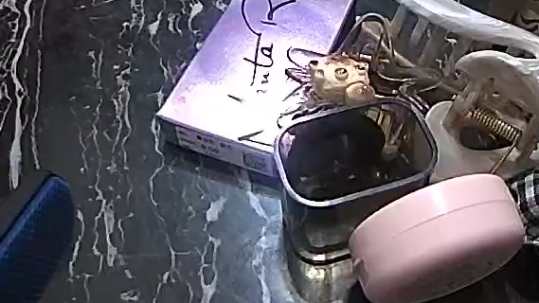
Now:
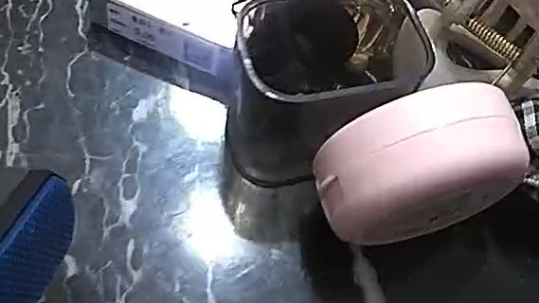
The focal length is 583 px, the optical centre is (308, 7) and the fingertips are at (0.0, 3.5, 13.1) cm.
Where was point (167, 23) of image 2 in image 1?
[226, 138]
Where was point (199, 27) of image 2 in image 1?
[254, 139]
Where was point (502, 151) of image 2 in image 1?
[498, 229]
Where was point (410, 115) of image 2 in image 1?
[420, 206]
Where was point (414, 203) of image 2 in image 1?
[428, 274]
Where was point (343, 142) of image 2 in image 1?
[366, 232]
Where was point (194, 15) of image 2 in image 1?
[248, 130]
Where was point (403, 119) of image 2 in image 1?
[414, 209]
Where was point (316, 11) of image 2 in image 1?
[344, 121]
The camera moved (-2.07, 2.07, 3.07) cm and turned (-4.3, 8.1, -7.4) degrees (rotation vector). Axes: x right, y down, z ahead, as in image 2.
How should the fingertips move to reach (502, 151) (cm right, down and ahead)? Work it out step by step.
In image 1: (498, 229)
Lens distortion: large, but it mostly cancels out here
With the camera's turn undone = (498, 229) rotated by (4.3, -8.1, 7.4) degrees = (381, 190)
Parallax in x = 381 - 502 = -121 px
Pixels from centre = 381 - 308 = 73 px
Depth = (focal length * move right - pixels from centre * move ahead) / parallax = (583 * (-2.07) - 73 * 3.07) / (-121) = (-1206.81 - 224.11) / (-121) = -1430.92 / (-121) = 11.8 cm
Right of the camera ≈ 4.2 cm
Down from the camera ≈ 3.1 cm
From the fingertips = (right, down, depth) - fingertips = (4.2, 3.1, 11.8) - (0.0, 3.5, 13.1) = (4.2, -0.4, -1.3) cm
If I closed now, would that point be between the fingertips? maybe
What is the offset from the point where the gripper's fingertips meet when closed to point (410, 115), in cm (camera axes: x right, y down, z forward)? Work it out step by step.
In image 1: (420, 206)
Lens distortion: large, but it mostly cancels out here
With the camera's turn undone = (420, 206) rotated by (4.3, -8.1, 7.4) degrees = (312, 163)
Parallax in x = 312 - 410 = -98 px
Pixels from centre = 312 - 308 = 4 px
Depth = (focal length * move right - pixels from centre * move ahead) / parallax = (583 * (-2.07) - 4 * 3.07) / (-98) = (-1206.81 - 12.28) / (-98) = -1219.09 / (-98) = 12.4 cm
Right of the camera = (x - centre x) * depth / focal length = (410 - 308) * 12.4 / 583 = 2.2 cm
Down from the camera = (y - centre y) * depth / focal length = (115 - 7) * 12.4 / 583 = 2.3 cm
From the fingertips = (right, down, depth) - fingertips = (2.2, 2.3, 12.4) - (0.0, 3.5, 13.1) = (2.2, -1.2, -0.7) cm
If I closed now, would that point be between the fingertips? maybe
